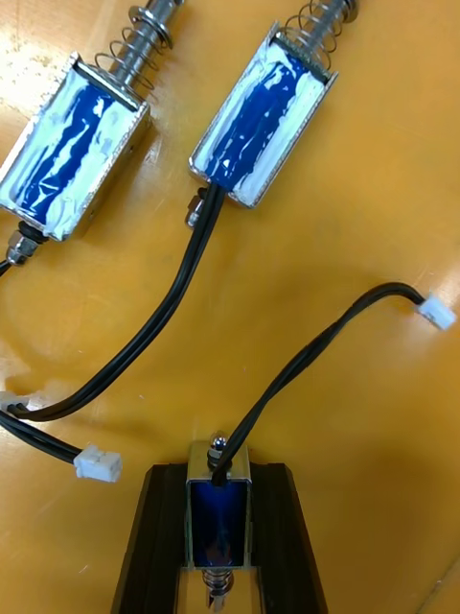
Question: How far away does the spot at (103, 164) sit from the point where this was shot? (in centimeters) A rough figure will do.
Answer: 7 centimeters.

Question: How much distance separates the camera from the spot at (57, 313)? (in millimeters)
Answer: 89 millimeters.

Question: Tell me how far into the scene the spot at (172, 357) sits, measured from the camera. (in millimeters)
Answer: 94 millimeters.

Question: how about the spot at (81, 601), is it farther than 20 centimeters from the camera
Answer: No.

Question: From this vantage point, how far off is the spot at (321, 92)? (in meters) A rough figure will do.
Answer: 0.07 meters.

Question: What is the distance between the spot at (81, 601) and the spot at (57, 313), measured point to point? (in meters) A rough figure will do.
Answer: 0.09 meters.

